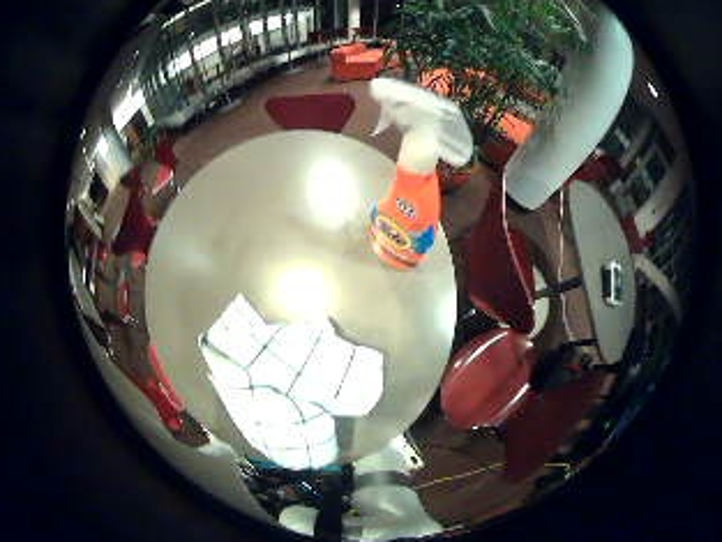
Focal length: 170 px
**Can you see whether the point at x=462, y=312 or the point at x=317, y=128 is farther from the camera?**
The point at x=462, y=312, by depth.

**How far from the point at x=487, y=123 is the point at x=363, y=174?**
About 110.9 cm apart.

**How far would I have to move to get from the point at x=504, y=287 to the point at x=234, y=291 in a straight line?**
Estimated: 64.5 cm.

